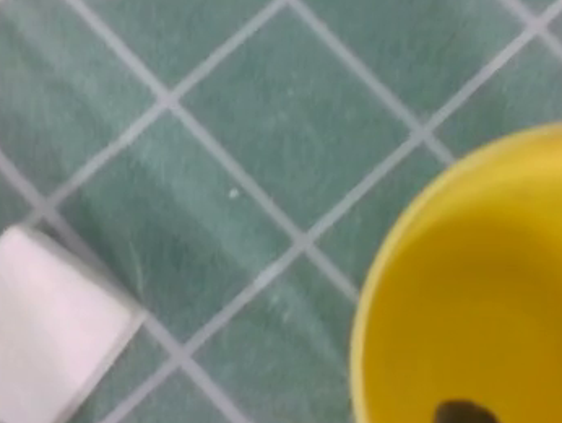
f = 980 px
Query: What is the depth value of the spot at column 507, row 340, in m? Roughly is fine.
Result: 0.26
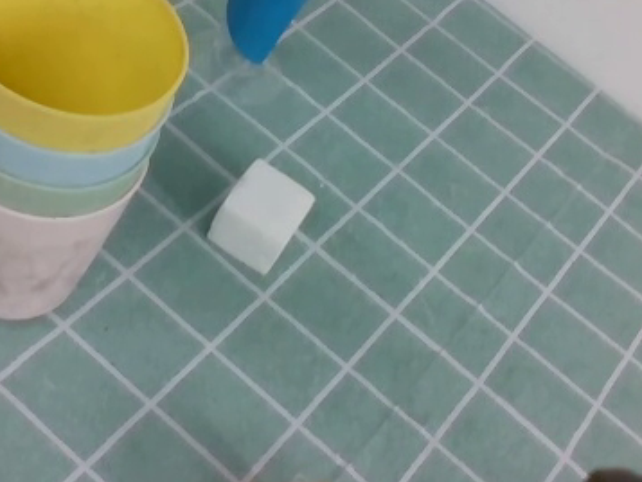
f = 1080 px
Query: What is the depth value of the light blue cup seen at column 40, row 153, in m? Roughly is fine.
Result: 0.34
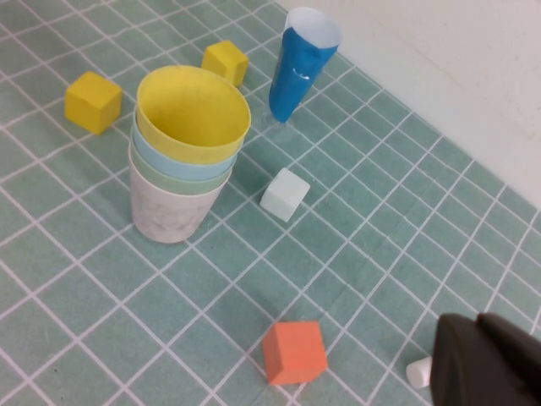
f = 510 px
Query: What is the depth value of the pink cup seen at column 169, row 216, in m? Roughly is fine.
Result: 0.41
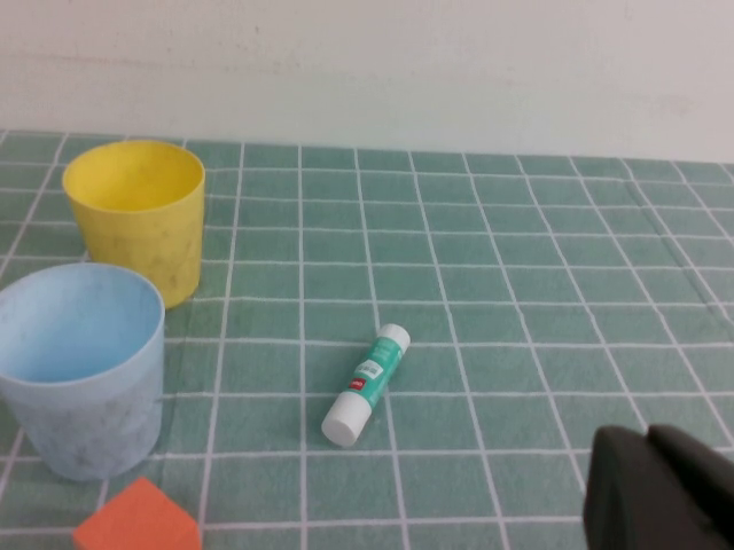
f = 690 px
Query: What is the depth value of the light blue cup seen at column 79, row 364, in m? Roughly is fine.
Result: 0.37
